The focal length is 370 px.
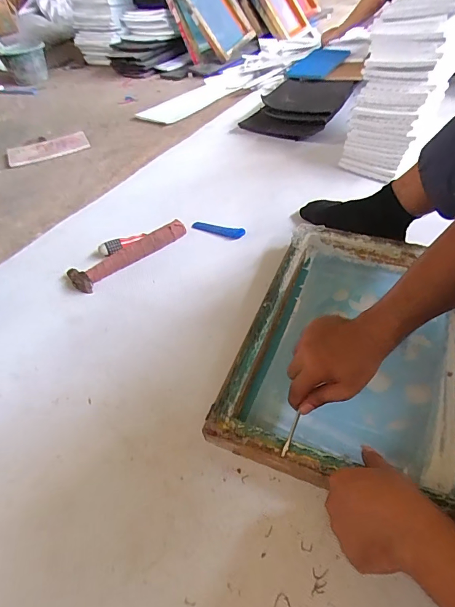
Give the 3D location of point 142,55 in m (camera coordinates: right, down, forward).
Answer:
(-0.352, -1.042, 1.617)

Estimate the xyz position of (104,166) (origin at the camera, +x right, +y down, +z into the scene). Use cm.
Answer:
(-37.3, -41.4, 116.7)

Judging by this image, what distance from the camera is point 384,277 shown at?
658mm

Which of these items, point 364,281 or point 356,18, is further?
point 356,18

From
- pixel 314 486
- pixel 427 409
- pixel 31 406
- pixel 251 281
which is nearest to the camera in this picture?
pixel 314 486

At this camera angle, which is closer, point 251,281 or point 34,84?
point 251,281

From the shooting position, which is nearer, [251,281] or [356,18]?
[251,281]

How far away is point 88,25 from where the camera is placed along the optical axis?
1657 mm

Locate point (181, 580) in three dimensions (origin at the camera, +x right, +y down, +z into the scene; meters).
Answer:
(-0.049, 0.296, 0.395)

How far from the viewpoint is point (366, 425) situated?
49.3 cm

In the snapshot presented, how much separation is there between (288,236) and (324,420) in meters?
0.43

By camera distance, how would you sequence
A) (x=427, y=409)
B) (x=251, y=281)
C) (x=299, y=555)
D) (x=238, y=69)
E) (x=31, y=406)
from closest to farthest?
(x=299, y=555)
(x=427, y=409)
(x=31, y=406)
(x=251, y=281)
(x=238, y=69)

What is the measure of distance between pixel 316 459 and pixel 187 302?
390 mm

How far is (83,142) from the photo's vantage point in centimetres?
126.3

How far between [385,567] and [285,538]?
125mm

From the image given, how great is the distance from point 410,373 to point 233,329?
29.8 centimetres

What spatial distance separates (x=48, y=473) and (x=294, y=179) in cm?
86.6

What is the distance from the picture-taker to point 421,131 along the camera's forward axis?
0.81 m

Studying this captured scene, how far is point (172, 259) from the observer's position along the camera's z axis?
0.78 metres

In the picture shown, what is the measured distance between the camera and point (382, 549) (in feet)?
1.02

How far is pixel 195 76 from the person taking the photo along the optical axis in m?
1.58

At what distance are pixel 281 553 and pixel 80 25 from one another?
2.04 m

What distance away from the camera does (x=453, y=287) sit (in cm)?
41.0
